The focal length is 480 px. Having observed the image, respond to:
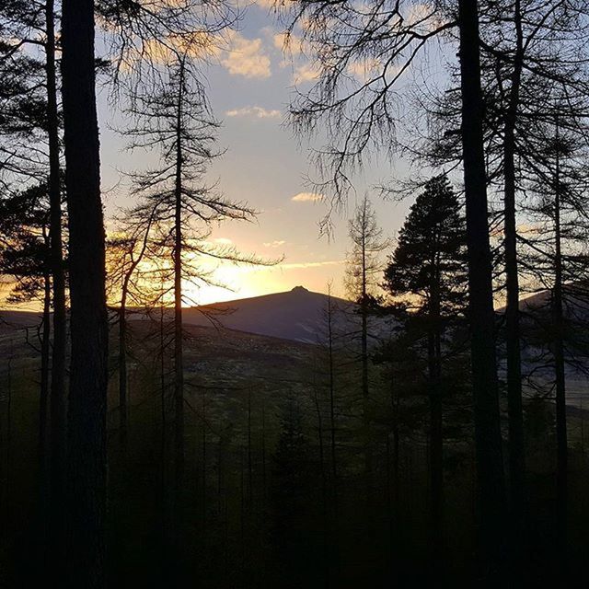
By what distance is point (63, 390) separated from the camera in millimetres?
10484

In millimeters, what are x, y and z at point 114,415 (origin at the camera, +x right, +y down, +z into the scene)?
(-16920, 11381, 45031)

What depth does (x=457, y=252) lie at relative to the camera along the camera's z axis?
612 inches

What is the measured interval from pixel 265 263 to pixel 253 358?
6461 centimetres

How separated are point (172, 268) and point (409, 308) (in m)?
8.65

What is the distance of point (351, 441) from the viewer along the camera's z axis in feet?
140

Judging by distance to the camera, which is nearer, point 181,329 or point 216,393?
point 181,329

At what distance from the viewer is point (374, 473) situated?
24.8 metres

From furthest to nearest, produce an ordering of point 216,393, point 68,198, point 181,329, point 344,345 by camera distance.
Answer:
point 216,393, point 344,345, point 181,329, point 68,198

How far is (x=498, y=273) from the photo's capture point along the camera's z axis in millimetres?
10039

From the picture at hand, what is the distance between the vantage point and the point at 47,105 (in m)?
11.2

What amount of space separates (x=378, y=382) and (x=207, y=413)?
1437 inches

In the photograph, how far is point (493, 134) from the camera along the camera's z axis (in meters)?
6.52

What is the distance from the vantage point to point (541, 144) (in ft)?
22.3

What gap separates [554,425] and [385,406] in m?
27.9

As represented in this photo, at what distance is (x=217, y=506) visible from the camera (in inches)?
1134

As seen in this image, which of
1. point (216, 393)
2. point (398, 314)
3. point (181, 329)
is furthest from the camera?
point (216, 393)

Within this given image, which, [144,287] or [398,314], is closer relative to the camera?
[144,287]

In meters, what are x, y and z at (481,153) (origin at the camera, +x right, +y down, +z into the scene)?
(2.31, -1.74, 5.91)

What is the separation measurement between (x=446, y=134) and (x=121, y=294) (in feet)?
28.8

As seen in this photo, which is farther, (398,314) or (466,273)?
(398,314)

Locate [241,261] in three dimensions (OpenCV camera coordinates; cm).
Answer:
(-154, -95, 1390)

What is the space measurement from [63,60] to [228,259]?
9012mm
